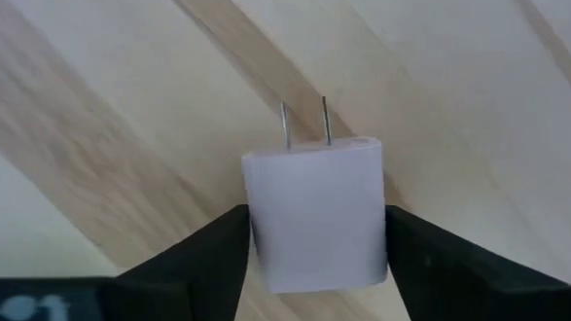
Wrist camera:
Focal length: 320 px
[request] Estimate the distance from the camera to the spot at (x=482, y=182). Use mm.
[reply] 121
[request] Is the camera more than 60 millimetres away from the white plug at (x=315, y=213)? Return a boolean.
[reply] true
[request] Tell which is farther away: the spot at (x=184, y=5) or the spot at (x=326, y=209).
[reply] spot at (x=184, y=5)
[request] Depth estimate for the spot at (x=235, y=37), please. Use mm.
[reply] 118
[request] Estimate how far from the lens the spot at (x=412, y=111) is. Use mm.
[reply] 119
[request] i need the depth for the spot at (x=30, y=63)
Use mm.
[reply] 123
[request] Report the point-to-point distance between the spot at (x=235, y=37) and the white plug at (x=315, y=213). Use mm.
[reply] 73
[request] So how far away from us is the spot at (x=315, y=17) in this picture? Use mm.
[reply] 116
